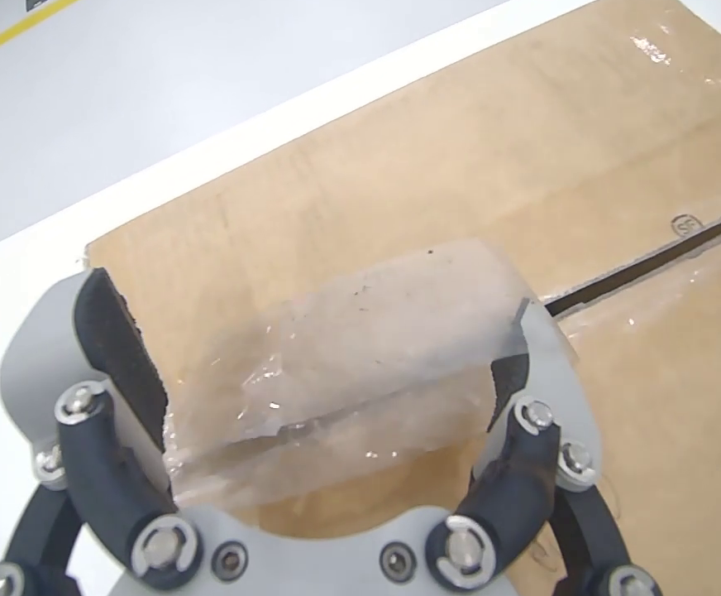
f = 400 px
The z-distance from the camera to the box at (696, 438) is 136 millimetres.
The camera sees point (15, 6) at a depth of 1471 millimetres.
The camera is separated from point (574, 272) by 149 millimetres.
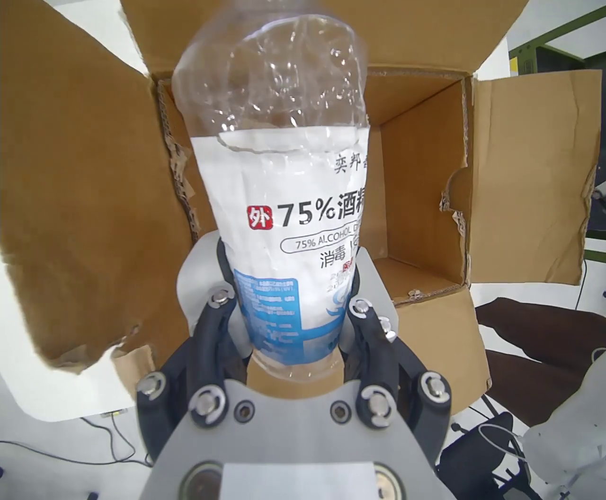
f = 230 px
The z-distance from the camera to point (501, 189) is 238 millimetres.
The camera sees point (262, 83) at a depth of 58 millimetres.
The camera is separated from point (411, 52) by 189 millimetres.
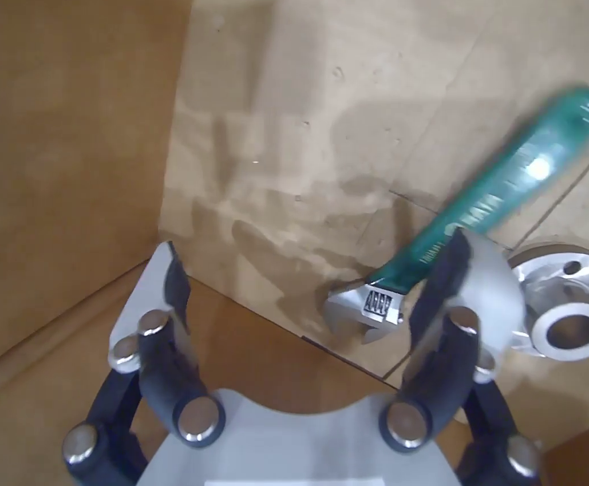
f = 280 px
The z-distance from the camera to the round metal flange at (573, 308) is 94 millimetres.
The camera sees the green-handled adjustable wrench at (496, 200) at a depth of 100 millimetres.
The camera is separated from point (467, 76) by 92 millimetres.
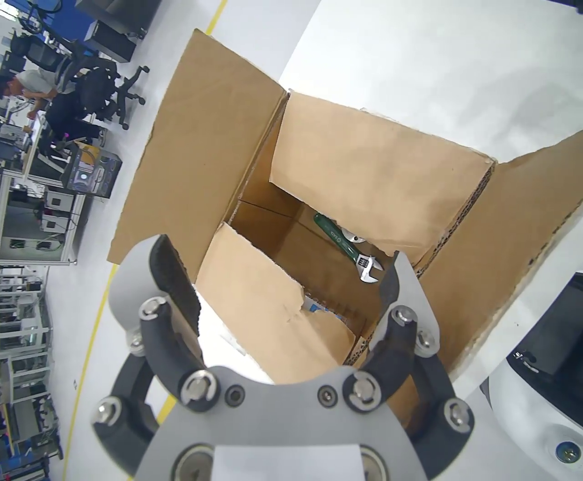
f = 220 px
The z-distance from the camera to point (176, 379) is 63 millimetres.
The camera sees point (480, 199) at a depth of 165 millimetres.
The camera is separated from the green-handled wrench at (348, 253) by 373 millimetres.
